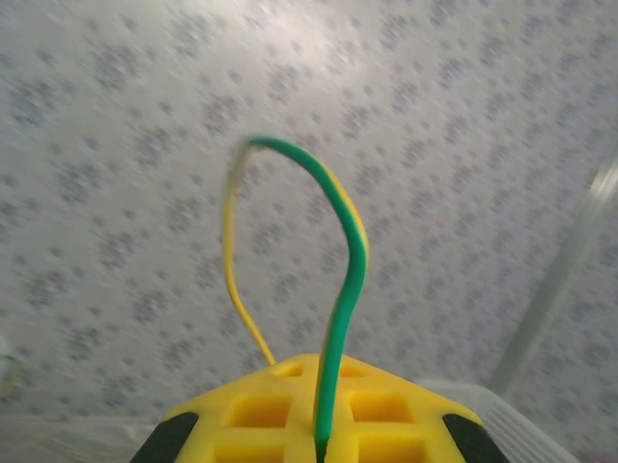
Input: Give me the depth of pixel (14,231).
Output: about 400 mm
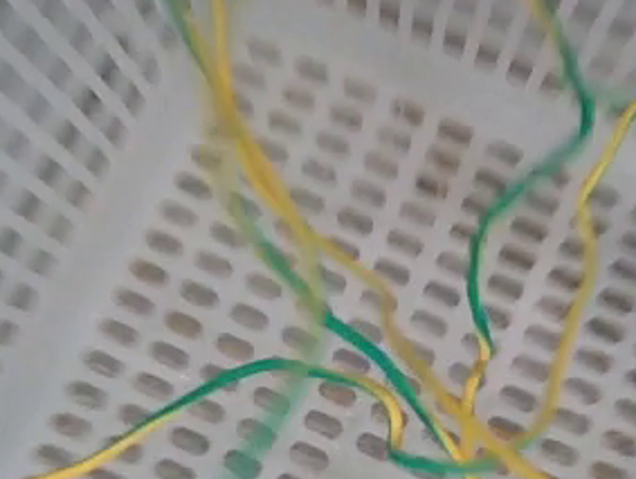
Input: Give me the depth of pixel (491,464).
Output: about 241 mm
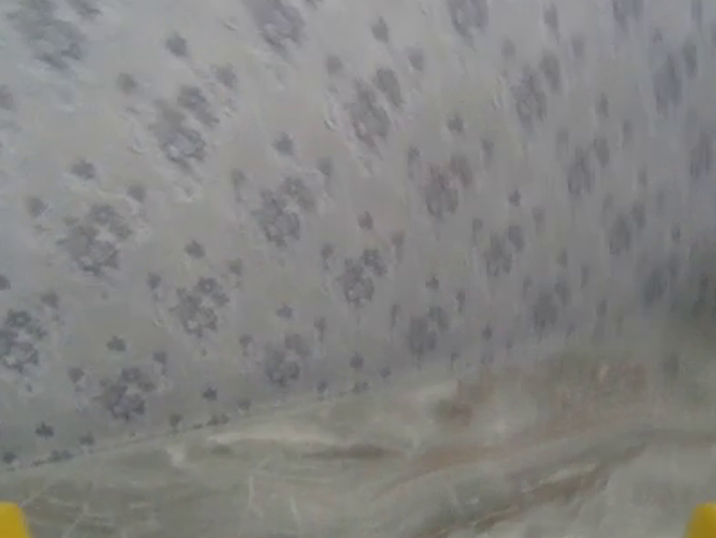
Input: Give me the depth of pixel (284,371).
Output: about 536 mm
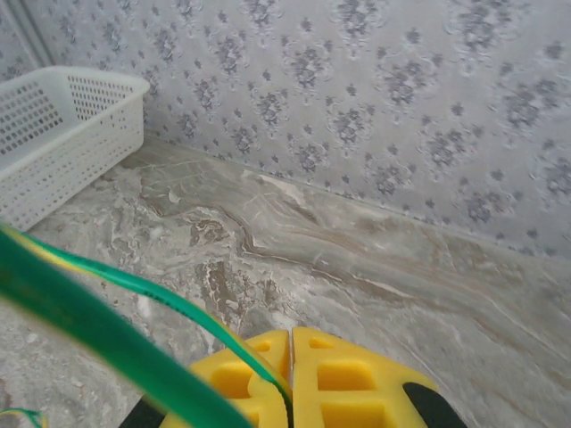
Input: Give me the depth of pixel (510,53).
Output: about 303 mm
